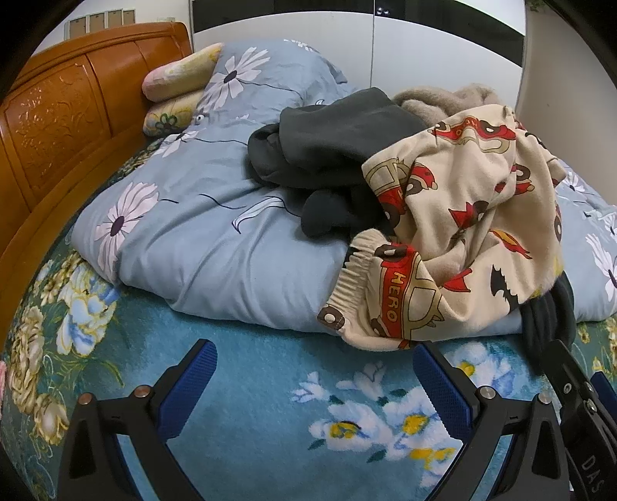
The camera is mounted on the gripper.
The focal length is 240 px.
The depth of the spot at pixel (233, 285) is 20 cm.
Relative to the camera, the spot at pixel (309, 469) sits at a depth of 14 cm.
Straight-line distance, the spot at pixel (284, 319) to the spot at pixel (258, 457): 13 cm.
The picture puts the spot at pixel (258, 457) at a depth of 15 cm.
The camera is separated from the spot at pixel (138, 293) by 25 cm.
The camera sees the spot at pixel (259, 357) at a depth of 21 cm.
